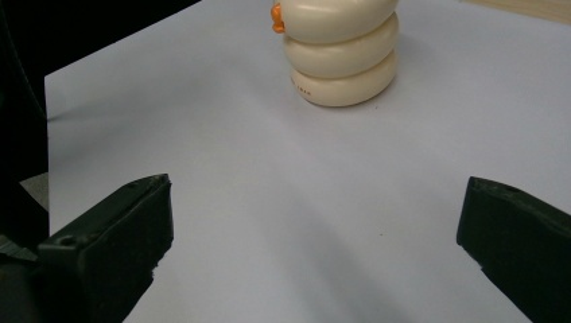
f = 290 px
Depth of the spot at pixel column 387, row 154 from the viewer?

23.2 cm.

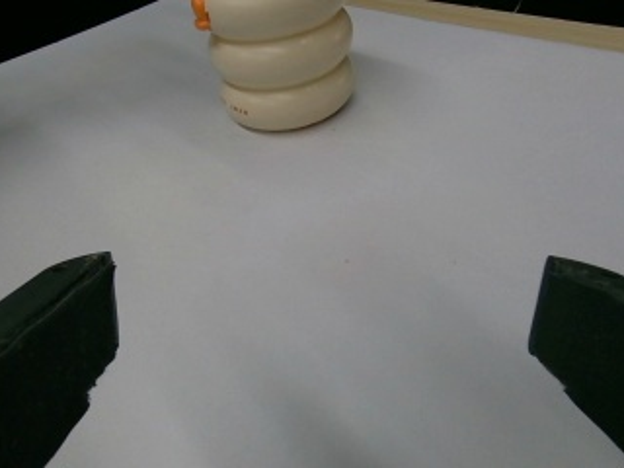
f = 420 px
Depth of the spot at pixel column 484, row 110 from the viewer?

29.6 cm.

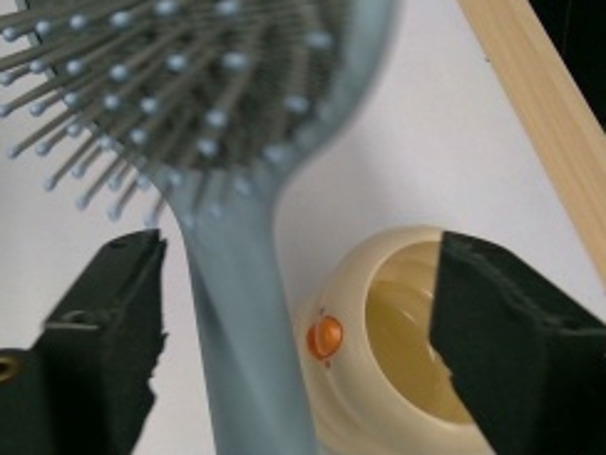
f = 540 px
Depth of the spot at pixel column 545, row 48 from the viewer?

51.0 cm.

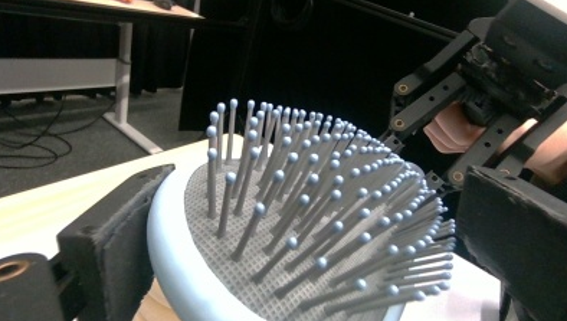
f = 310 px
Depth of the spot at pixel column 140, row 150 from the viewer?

167.1 cm.

